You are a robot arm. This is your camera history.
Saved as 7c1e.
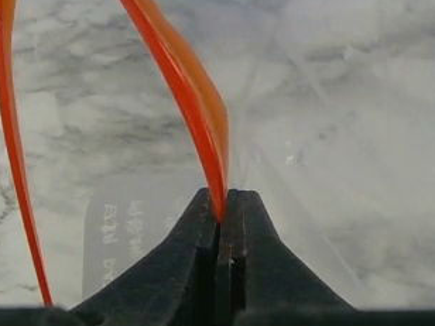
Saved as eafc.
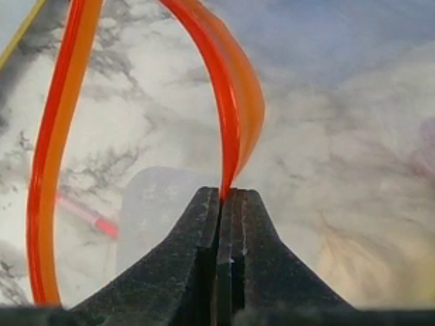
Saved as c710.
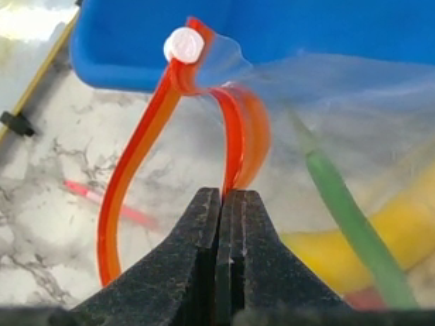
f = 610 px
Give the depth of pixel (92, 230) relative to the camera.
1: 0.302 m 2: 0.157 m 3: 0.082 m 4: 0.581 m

4

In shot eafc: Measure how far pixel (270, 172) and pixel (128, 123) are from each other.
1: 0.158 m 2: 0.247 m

1

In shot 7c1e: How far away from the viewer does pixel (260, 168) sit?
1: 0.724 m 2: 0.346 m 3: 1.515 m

2

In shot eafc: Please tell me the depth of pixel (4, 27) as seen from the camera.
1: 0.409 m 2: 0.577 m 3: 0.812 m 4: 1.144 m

2

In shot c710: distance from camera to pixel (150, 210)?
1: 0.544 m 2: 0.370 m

1

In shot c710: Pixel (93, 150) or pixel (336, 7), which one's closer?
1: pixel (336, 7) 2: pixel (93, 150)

1

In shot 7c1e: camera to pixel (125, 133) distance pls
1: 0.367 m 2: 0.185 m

1

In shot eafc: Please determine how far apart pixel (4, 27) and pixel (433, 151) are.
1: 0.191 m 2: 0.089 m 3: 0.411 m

3

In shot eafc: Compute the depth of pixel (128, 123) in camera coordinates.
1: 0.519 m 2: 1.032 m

1

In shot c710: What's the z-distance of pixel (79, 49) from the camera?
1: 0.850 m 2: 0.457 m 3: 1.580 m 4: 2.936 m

2

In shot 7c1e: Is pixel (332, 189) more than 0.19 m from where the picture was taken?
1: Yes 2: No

1

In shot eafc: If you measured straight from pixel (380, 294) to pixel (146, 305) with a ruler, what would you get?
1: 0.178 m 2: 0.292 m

2

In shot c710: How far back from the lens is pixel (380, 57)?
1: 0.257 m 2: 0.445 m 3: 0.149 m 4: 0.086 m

2

